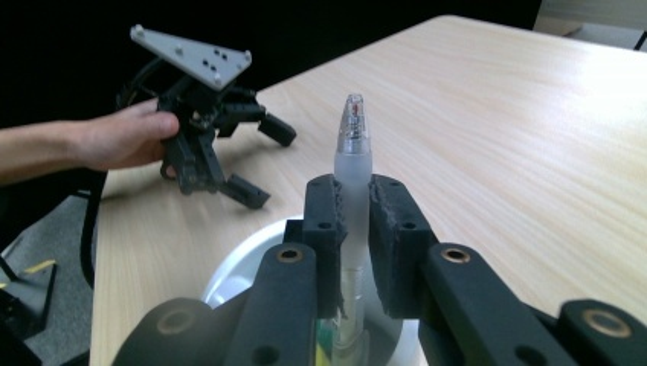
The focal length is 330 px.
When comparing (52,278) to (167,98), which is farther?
(52,278)

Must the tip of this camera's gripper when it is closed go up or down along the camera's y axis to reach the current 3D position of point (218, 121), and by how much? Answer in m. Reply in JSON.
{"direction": "up", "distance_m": 0.066}

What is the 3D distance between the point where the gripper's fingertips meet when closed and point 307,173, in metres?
0.227

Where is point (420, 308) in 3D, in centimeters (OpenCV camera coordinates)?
(2.3, 2.9, 7.6)

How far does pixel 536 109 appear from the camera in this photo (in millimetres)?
334

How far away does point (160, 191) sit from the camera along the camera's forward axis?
0.365m

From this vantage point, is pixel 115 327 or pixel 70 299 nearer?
pixel 115 327

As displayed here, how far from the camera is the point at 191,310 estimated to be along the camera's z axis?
0.194ft

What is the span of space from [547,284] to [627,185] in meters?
0.114

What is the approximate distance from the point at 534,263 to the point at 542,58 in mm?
311

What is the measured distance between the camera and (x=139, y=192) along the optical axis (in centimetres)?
37.0

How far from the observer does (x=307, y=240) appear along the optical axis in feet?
0.248

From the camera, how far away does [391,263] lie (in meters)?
0.077

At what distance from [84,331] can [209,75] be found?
116.3 centimetres

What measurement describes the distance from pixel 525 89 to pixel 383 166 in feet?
0.639

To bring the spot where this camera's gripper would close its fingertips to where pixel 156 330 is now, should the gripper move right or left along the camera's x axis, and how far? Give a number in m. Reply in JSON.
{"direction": "left", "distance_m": 0.036}

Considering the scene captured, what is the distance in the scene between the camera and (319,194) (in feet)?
0.299

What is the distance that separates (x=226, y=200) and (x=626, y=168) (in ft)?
1.117

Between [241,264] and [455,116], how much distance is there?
292mm

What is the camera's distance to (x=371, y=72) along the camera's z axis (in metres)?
0.475

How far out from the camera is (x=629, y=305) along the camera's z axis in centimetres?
18.5

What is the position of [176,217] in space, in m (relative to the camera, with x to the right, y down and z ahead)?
(-0.144, 0.034, 0.325)

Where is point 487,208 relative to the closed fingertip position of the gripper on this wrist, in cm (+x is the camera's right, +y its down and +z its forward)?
(11.8, 1.3, 14.3)

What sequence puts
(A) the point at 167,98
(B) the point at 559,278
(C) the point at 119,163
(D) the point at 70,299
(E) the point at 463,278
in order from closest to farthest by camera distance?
(E) the point at 463,278 → (B) the point at 559,278 → (A) the point at 167,98 → (C) the point at 119,163 → (D) the point at 70,299

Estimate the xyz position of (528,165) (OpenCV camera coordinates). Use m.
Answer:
(0.174, -0.014, 0.279)

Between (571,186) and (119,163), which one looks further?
(119,163)

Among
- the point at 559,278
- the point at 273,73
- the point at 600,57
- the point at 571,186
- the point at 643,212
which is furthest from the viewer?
the point at 273,73
